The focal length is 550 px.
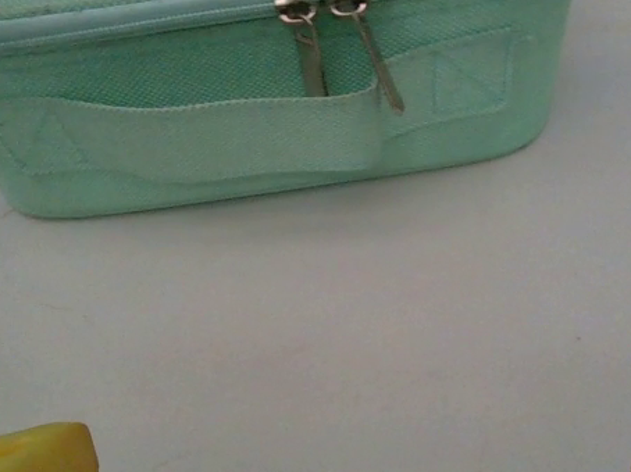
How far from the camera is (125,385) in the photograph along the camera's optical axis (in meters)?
0.185

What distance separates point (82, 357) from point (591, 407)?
168 millimetres

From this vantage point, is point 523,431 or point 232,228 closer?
point 523,431

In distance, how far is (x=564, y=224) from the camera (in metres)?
0.198

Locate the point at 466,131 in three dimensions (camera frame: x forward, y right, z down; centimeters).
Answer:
(20.7, 5.8, -4.0)

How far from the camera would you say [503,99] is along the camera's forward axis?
0.657 ft

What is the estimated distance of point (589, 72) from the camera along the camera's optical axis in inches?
10.03

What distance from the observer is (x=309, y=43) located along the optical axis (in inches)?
6.71

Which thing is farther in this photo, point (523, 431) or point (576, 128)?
point (576, 128)

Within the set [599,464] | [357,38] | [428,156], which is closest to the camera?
[599,464]

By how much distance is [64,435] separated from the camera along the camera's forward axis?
3.47 inches

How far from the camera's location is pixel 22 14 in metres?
0.176

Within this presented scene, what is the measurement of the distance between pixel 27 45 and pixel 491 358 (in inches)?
6.88

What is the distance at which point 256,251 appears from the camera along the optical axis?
214 mm

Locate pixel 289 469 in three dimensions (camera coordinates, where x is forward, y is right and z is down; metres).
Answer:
(0.157, -0.007, 0.068)

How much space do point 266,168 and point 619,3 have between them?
23.3 centimetres

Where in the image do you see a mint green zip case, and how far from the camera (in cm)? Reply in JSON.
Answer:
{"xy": [234, 92], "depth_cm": 18.5}

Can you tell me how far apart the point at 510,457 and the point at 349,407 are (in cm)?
4.9
